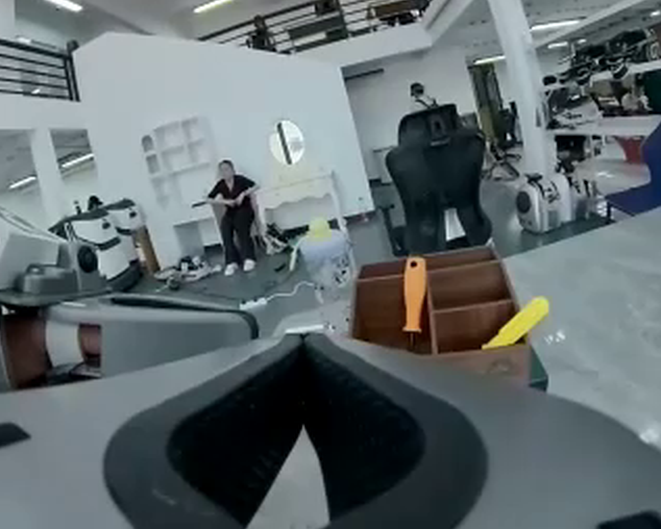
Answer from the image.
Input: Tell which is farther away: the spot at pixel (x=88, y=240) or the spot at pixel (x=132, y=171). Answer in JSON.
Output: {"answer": "spot at pixel (x=132, y=171)"}
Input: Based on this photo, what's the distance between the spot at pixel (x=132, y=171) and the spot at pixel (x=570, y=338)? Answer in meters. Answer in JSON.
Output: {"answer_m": 4.83}
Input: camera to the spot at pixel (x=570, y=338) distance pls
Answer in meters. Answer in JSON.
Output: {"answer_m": 0.46}
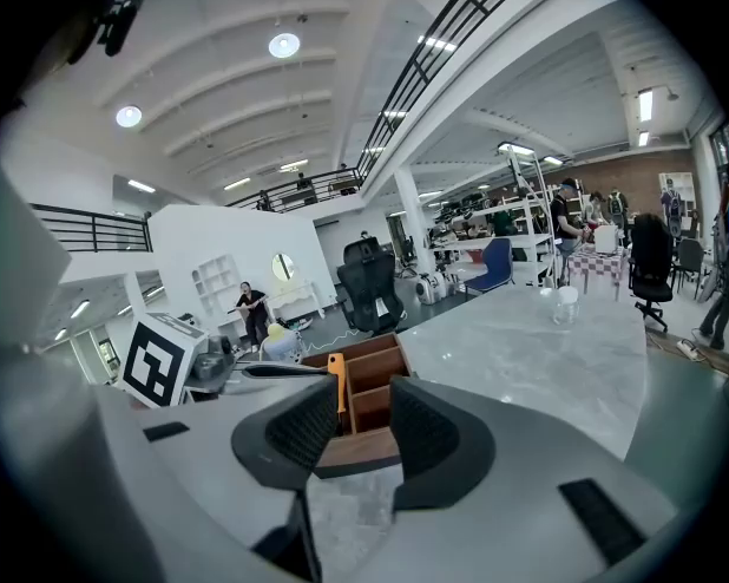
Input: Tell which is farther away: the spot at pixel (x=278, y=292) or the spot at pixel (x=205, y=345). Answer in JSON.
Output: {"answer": "spot at pixel (x=278, y=292)"}
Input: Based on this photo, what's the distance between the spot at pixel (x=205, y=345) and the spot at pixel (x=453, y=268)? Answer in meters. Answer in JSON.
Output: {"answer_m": 3.23}
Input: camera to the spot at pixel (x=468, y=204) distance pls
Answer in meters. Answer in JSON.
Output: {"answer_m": 2.05}
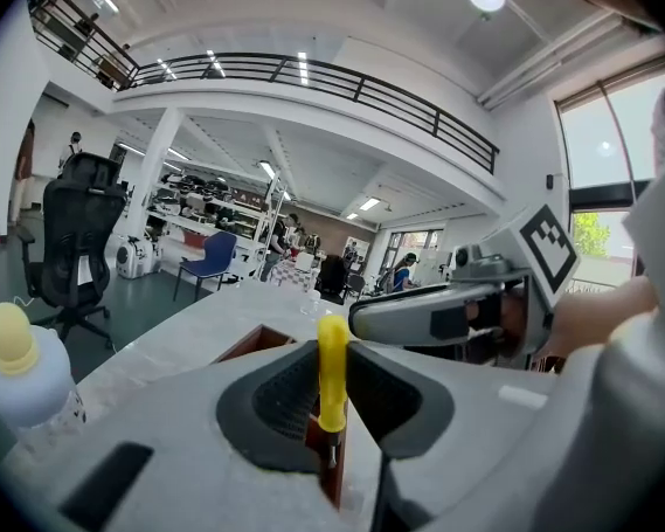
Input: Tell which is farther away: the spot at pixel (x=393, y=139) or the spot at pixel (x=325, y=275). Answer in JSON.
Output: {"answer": "spot at pixel (x=325, y=275)"}
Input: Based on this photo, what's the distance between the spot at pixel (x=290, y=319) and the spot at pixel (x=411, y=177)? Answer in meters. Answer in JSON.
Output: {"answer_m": 2.79}
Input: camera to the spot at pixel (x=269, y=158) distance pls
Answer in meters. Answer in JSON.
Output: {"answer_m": 3.80}
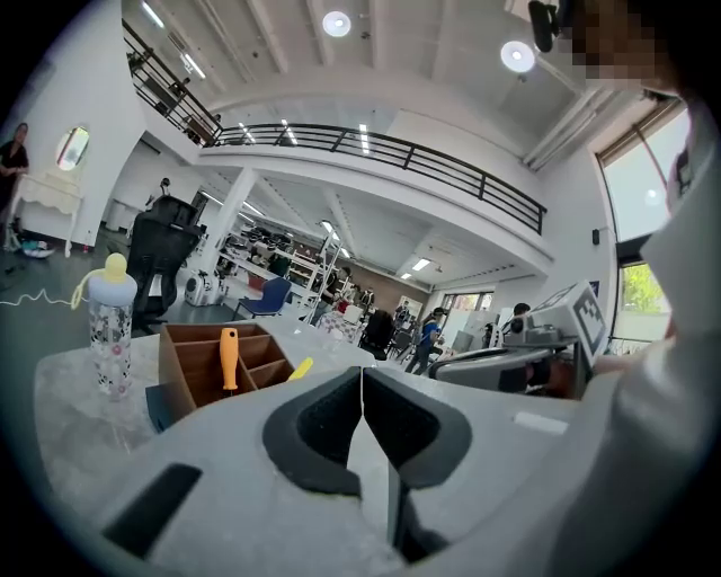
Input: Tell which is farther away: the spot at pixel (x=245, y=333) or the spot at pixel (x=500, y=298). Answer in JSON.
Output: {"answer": "spot at pixel (x=500, y=298)"}
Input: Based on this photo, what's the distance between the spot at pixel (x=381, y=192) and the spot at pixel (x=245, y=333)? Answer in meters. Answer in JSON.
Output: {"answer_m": 2.38}
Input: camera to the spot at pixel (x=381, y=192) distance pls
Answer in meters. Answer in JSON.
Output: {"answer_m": 2.17}
